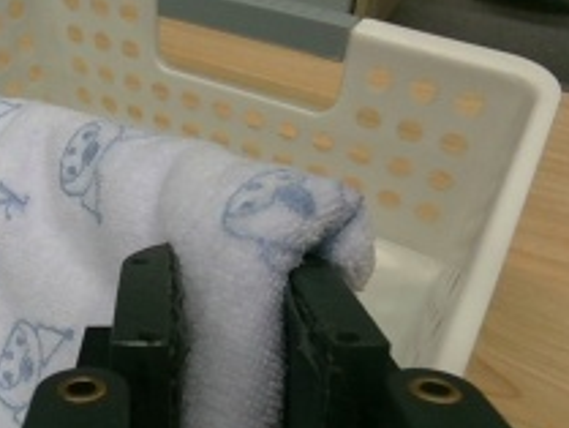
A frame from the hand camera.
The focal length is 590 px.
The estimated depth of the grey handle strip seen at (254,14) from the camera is 22 centimeters.
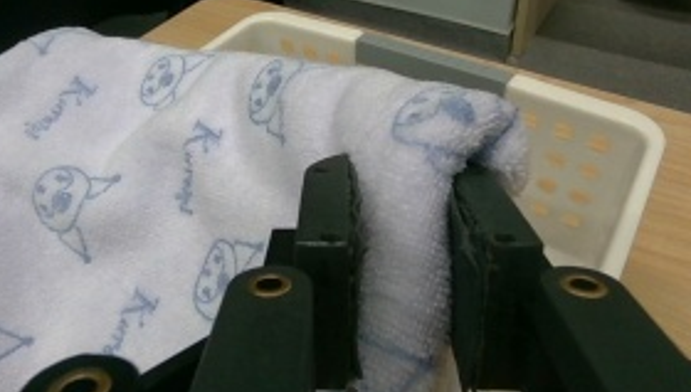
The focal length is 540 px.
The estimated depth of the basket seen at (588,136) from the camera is 22 centimeters.
